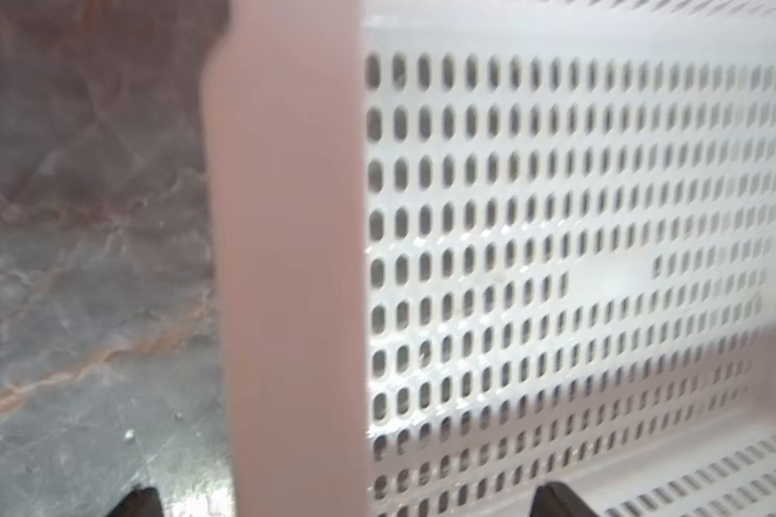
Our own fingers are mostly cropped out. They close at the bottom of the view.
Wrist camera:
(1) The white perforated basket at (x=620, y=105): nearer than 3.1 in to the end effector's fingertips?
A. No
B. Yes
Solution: A
